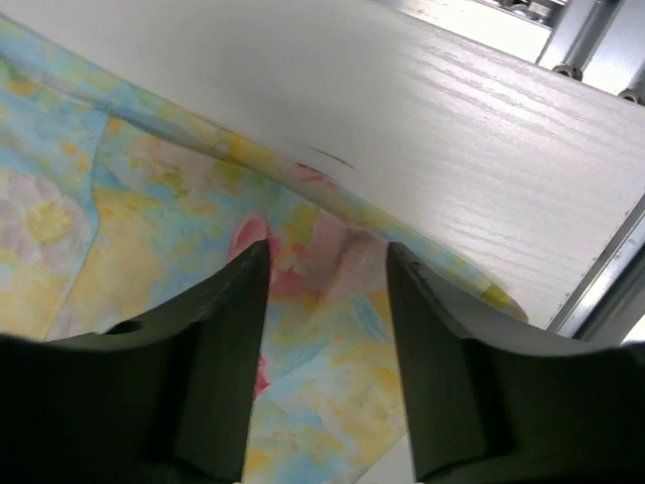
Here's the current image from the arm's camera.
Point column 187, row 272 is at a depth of 19.1 centimetres.
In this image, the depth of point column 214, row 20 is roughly 17.3 centimetres.
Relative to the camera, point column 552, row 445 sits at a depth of 4.6 centimetres.
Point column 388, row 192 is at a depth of 17.9 centimetres.
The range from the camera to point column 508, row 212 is 17.5 centimetres.
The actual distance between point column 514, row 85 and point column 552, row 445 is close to 16.0 centimetres.
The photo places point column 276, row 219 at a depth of 18.2 centimetres.
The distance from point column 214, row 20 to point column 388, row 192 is 10.8 centimetres.
